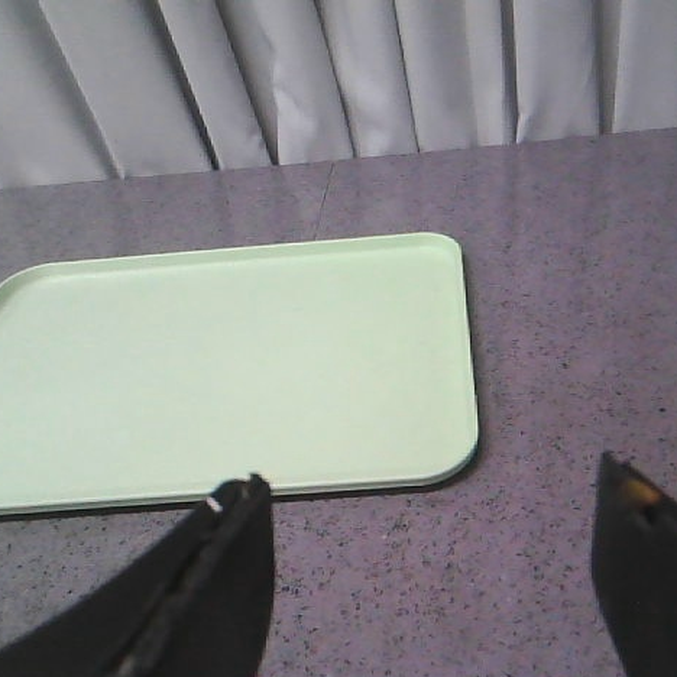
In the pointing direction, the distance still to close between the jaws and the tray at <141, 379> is 0.336 m.
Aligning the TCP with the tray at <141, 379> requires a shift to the left.
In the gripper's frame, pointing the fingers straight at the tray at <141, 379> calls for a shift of 0.188 m to the left and 0.127 m down.
